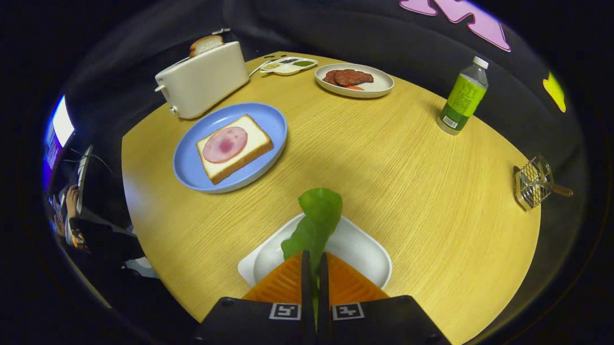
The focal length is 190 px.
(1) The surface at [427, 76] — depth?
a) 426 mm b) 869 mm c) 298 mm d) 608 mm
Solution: a)
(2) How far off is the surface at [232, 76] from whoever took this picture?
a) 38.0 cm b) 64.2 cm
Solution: a)
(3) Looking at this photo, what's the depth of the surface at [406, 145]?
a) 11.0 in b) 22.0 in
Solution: a)
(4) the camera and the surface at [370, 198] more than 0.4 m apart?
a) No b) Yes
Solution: a)
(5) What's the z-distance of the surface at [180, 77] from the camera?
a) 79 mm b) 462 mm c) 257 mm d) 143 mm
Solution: c)
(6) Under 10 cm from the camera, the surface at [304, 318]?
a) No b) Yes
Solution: b)
